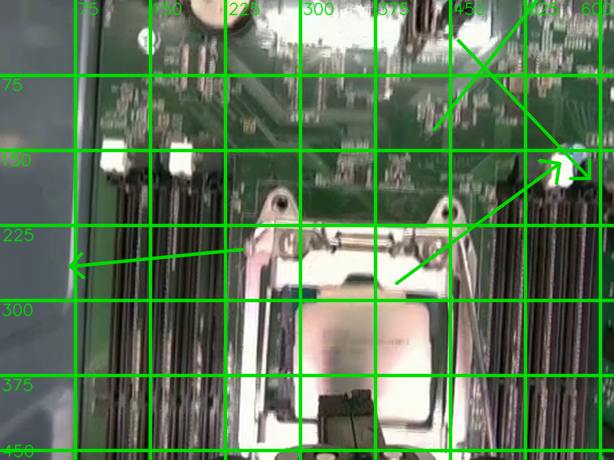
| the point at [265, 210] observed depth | 175 mm. |
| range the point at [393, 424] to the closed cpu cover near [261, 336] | 50 mm. |
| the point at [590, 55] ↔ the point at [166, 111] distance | 143 mm. |
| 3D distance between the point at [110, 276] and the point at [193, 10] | 90 mm. |
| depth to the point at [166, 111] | 175 mm. |
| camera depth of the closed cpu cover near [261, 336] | 176 mm. |
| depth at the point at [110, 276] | 176 mm. |
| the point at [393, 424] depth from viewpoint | 168 mm. |
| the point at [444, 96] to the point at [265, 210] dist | 70 mm. |
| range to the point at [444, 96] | 174 mm. |
